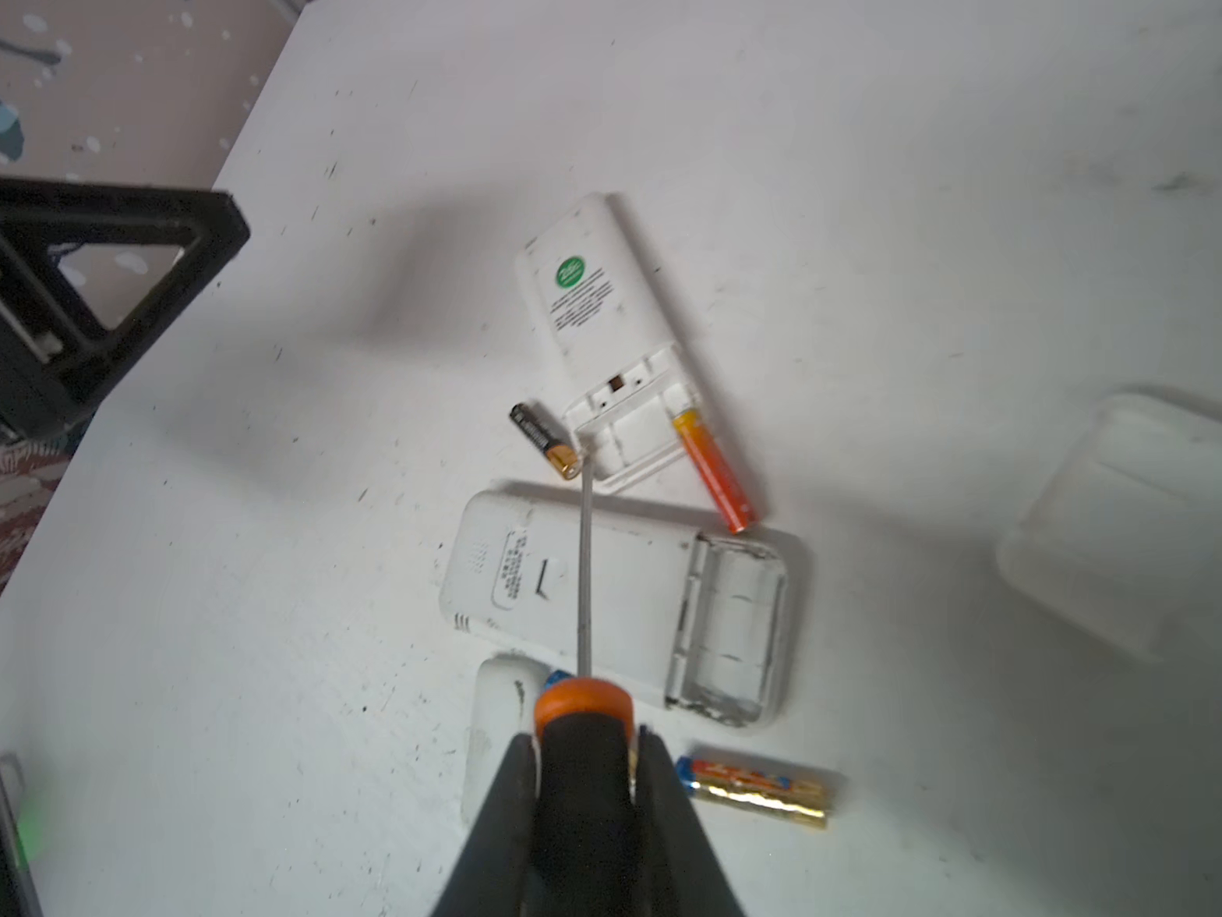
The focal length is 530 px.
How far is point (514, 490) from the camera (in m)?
0.232
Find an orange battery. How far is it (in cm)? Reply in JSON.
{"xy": [691, 426], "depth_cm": 17.9}
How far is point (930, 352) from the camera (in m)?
0.167
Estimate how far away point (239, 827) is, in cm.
25.2
